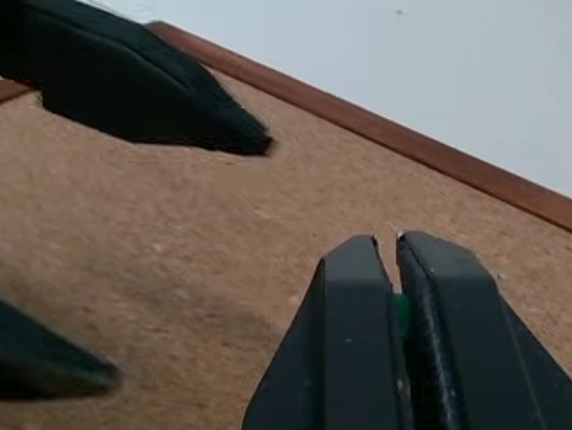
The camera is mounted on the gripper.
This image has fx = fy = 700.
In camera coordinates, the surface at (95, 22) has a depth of 0.160 m.
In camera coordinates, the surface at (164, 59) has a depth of 0.162 m.
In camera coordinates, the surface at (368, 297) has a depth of 0.076 m.
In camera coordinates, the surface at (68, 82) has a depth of 0.170 m.
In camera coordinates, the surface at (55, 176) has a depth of 0.274 m.
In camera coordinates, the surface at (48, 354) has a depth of 0.105 m.
